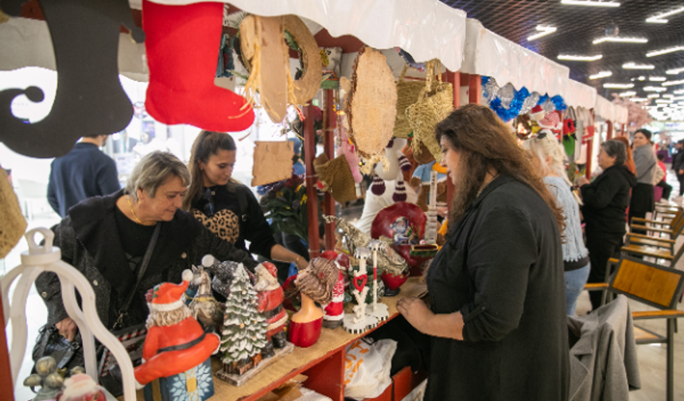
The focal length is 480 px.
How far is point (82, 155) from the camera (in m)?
2.743
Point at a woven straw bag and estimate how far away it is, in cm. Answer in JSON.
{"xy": [429, 113], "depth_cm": 201.1}
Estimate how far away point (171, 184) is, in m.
1.575
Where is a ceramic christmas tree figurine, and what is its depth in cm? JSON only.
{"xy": [242, 327], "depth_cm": 123.3}
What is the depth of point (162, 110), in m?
1.092
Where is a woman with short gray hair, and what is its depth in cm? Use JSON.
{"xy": [128, 243], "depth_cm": 156.9}
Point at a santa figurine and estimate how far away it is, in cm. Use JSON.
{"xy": [172, 335], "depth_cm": 110.1}
